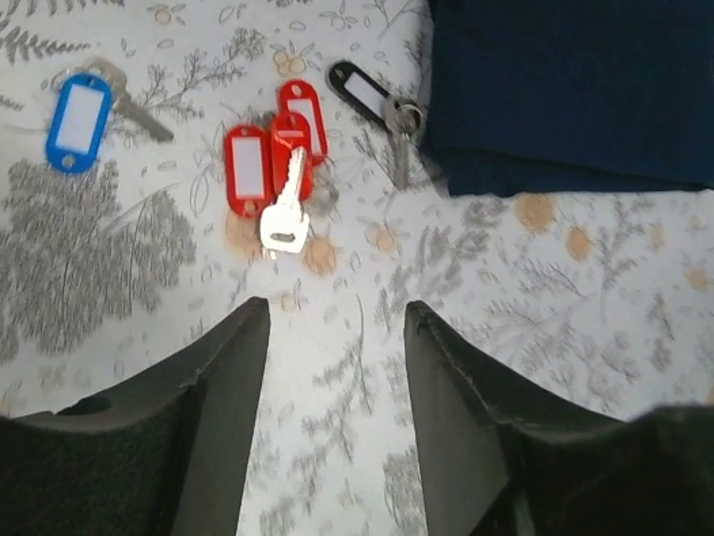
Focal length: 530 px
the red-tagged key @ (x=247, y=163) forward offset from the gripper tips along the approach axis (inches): 5
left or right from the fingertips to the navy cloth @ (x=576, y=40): right
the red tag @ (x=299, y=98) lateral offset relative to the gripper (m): left by 0.02
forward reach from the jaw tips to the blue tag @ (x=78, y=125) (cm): 12
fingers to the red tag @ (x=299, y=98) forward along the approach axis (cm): 16
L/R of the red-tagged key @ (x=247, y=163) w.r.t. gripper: left
